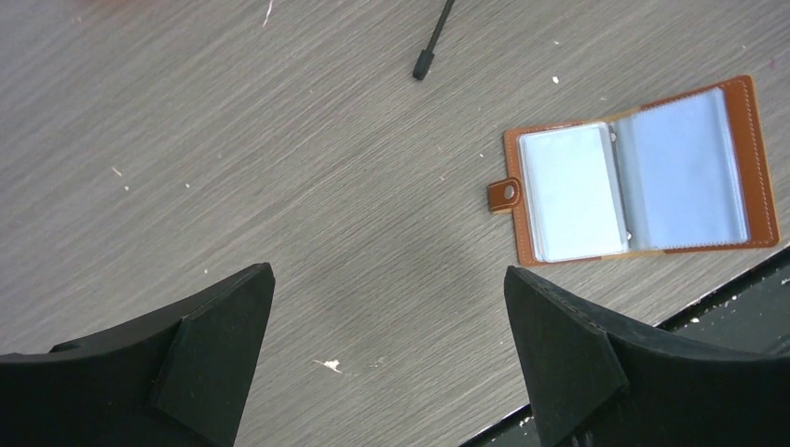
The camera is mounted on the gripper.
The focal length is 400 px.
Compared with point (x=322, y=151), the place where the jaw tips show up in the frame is lower.
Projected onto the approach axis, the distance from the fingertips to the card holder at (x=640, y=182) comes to 117 millimeters.
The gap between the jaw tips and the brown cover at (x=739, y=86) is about 247 millimeters.
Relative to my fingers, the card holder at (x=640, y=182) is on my right.
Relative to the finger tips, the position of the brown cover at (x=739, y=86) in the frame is higher.
